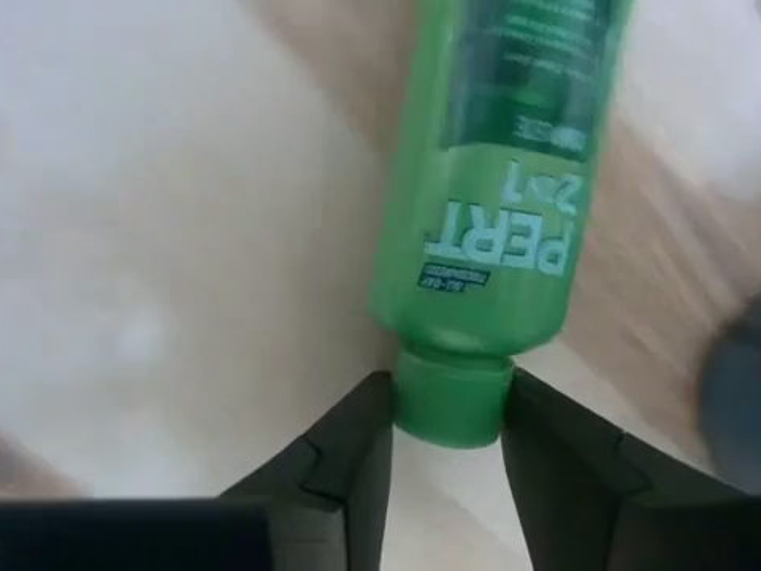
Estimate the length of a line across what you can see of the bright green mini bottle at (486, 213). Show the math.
Physical size ≈ 3.7 cm
Endpoints: (391, 194), (582, 232)
Size in the image = √((582 - 391)² + (232 - 194)²) = 195 px
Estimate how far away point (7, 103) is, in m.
0.093
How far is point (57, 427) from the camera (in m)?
0.103
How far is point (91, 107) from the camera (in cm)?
9.6
